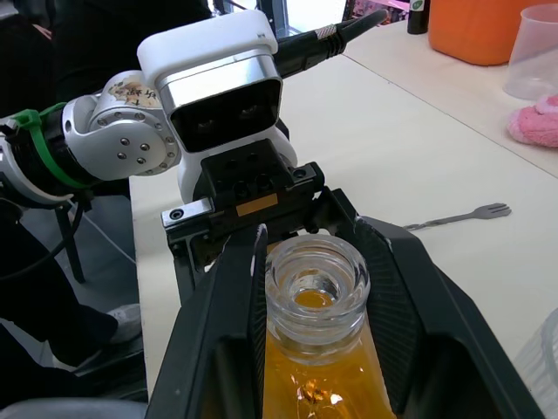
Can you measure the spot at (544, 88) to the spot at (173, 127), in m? Roughly 0.503 metres.
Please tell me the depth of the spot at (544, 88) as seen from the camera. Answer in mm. Roughly 429 millimetres.
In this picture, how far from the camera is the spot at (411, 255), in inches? Roughly 2.8 inches.
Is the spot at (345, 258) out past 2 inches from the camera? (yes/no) Yes.
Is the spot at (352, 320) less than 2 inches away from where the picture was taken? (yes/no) No.
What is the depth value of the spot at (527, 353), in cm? Roughly 13.9 centimetres.
